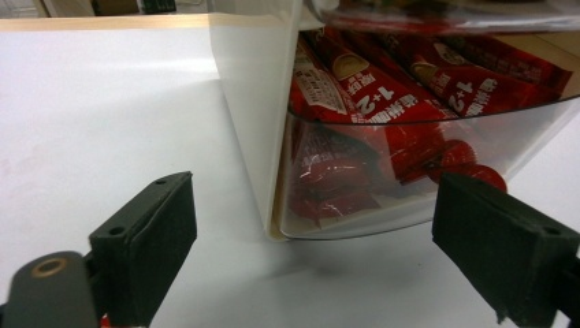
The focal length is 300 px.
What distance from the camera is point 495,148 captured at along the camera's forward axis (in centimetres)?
9.6

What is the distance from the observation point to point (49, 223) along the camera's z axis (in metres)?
0.14

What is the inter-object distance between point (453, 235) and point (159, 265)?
80 mm

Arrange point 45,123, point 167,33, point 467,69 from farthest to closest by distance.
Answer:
point 167,33, point 45,123, point 467,69

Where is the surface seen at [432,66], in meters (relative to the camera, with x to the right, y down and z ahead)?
(0.064, -0.044, 0.133)

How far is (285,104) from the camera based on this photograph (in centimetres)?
7.4

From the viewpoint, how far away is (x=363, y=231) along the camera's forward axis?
5.46 inches

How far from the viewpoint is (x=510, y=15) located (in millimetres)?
66

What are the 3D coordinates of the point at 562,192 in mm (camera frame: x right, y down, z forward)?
(167, 17, 180)

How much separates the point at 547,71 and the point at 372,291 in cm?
11.0

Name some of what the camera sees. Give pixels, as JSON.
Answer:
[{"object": "red knob", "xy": [472, 171]}]

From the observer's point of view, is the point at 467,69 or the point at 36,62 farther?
the point at 36,62

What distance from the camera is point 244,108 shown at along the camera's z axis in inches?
4.53

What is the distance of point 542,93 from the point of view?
104 mm

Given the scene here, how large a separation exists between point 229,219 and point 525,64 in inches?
5.59

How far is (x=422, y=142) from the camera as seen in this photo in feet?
0.32

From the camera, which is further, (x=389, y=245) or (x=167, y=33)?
(x=167, y=33)

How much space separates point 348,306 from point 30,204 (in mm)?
154
